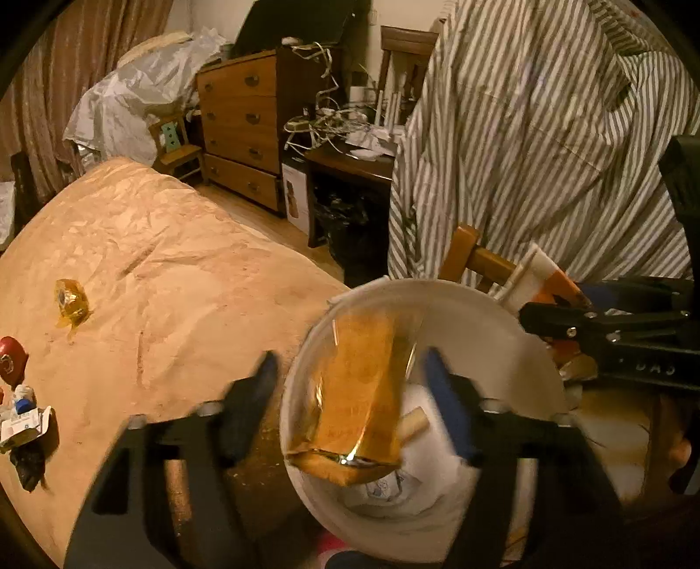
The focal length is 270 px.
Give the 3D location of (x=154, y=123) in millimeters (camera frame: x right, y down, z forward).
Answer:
(-1367, -1140, 1194)

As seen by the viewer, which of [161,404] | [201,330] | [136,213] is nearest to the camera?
[161,404]

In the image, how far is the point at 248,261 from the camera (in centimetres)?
30.6

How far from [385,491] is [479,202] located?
60.6 centimetres

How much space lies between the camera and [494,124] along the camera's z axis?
45.8 centimetres

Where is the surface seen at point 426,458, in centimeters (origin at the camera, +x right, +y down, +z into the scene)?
(9.5, 21.7, 28.6)

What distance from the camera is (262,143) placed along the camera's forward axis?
1072 mm

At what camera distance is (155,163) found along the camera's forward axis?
1345 mm

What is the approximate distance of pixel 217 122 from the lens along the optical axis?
117.8 cm

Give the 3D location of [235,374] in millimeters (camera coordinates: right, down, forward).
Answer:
(-107, 78, 220)

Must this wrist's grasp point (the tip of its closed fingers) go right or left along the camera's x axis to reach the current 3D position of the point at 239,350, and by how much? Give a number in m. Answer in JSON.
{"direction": "left", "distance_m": 0.107}

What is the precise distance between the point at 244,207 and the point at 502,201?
1326 mm

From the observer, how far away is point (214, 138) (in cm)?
127.6

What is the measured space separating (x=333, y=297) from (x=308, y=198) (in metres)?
0.835

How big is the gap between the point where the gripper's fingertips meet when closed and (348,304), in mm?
111

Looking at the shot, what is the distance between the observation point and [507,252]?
60.4 cm

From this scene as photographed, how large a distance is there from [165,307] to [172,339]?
0.050 metres

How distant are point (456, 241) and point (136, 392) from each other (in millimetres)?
429

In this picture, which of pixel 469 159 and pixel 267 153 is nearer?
pixel 469 159

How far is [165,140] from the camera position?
131.9 cm

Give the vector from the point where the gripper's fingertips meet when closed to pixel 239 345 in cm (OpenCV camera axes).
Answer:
(-10.8, 1.9, 10.6)

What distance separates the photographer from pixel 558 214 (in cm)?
47.9

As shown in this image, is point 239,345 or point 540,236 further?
point 540,236

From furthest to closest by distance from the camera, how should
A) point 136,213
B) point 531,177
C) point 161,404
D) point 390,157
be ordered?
1. point 390,157
2. point 531,177
3. point 136,213
4. point 161,404

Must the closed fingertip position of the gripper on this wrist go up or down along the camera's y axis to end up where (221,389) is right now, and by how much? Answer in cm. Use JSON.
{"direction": "down", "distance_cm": 5.6}

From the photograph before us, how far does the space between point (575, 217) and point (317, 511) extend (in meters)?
0.705

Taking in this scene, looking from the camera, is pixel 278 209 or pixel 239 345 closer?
pixel 239 345
